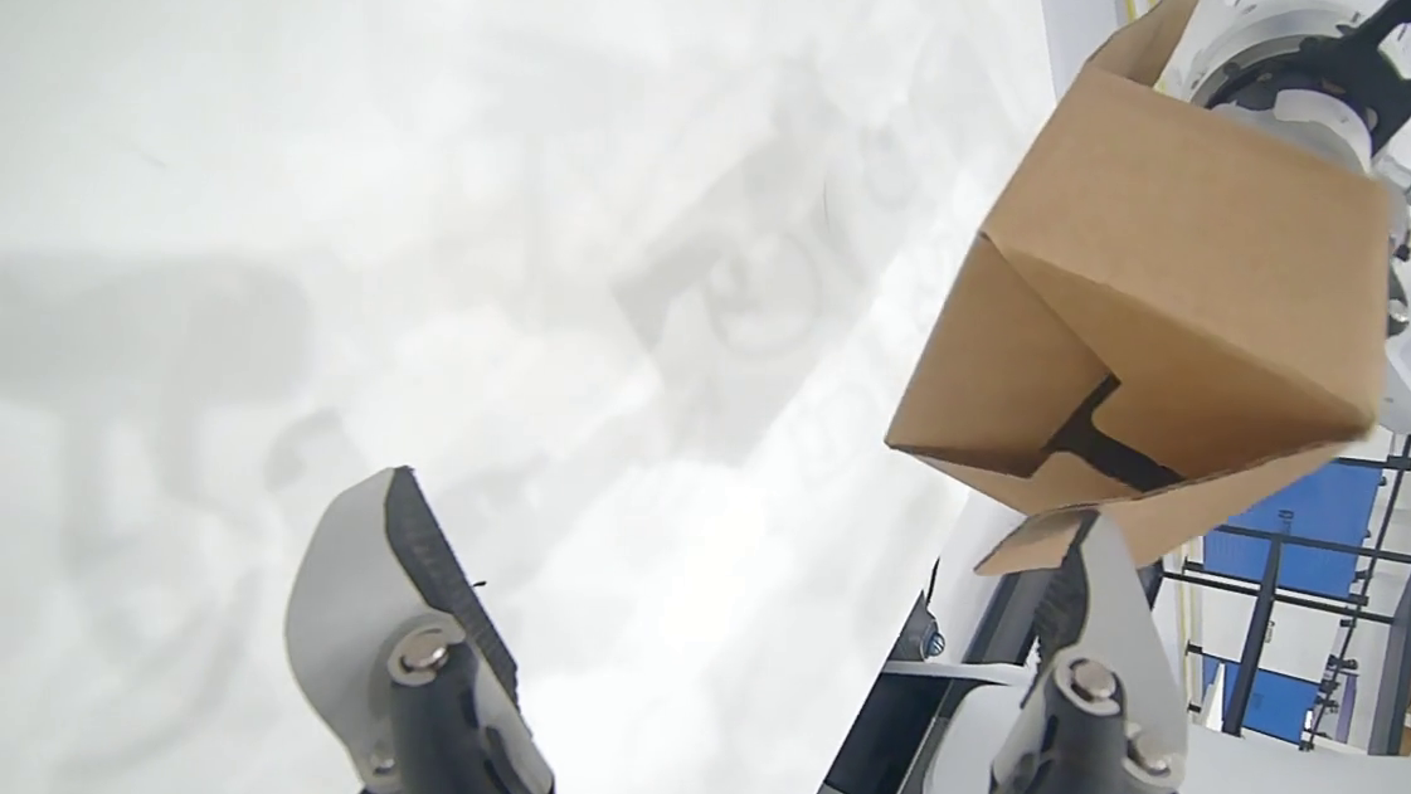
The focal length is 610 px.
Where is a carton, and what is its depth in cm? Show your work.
Location: (1133, 315)
Endpoints: (1000, 196), (1383, 390)
Size in pixels = sqrt((1383 - 1000)^2 + (390 - 196)^2) = 429 px
True size ≈ 7.9 cm
Distance = focal length * true size / size in pixels = 610 * 7.9 / 429 = 11.2 cm
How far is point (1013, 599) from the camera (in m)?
2.123
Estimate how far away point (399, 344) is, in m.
0.186
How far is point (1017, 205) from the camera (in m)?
0.118
